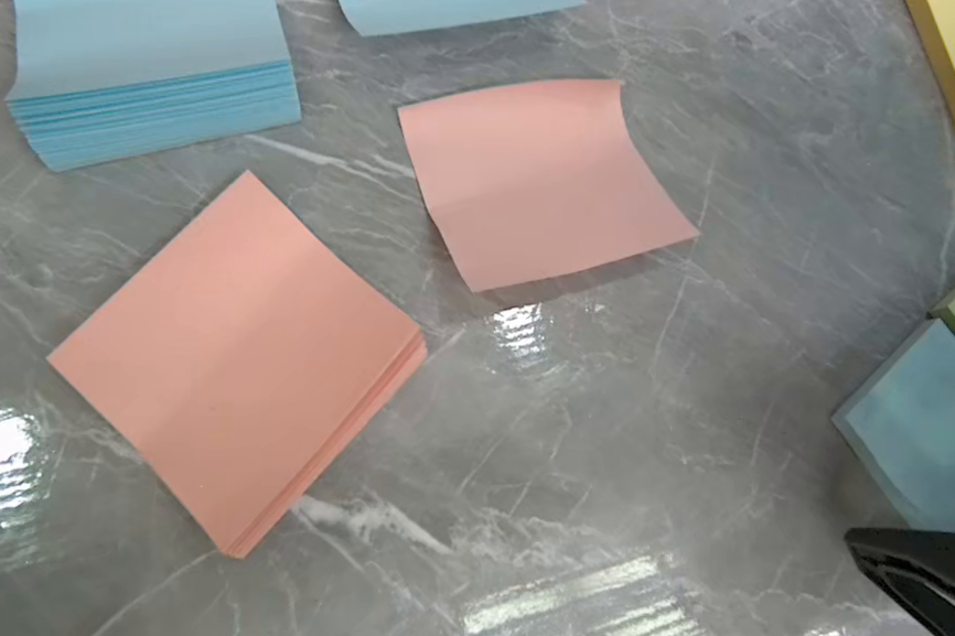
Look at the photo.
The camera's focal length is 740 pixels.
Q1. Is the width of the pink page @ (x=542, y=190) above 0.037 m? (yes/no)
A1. Yes.

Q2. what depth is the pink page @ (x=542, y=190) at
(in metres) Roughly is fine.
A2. 0.25

